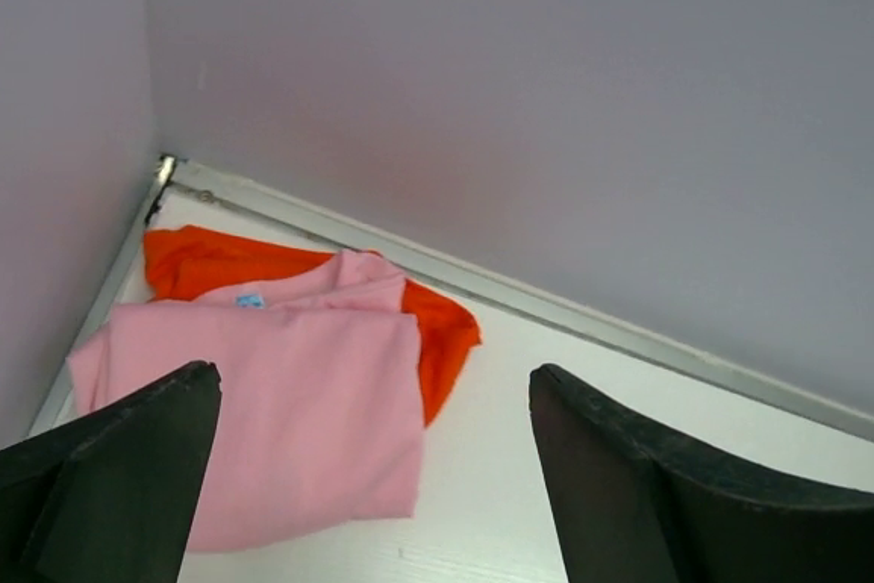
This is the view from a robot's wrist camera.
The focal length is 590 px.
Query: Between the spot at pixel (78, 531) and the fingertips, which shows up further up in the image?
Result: The fingertips.
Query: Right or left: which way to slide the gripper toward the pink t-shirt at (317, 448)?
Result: left
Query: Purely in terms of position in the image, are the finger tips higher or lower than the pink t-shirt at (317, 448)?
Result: Higher.
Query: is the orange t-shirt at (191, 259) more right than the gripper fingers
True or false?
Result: False.
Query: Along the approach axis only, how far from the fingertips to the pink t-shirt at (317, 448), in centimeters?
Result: 11.0
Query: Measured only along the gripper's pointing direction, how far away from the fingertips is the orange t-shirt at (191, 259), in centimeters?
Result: 24.8
